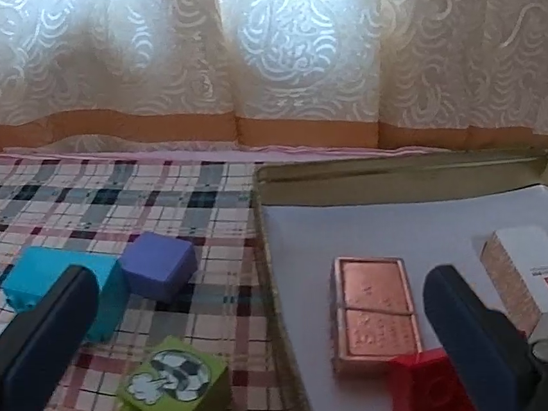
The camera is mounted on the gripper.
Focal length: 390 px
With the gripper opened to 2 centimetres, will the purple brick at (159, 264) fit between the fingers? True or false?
False
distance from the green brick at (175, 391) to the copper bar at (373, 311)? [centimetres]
~10.2 centimetres
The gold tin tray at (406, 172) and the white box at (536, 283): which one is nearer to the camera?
The white box
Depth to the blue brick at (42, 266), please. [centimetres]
~19.2 centimetres
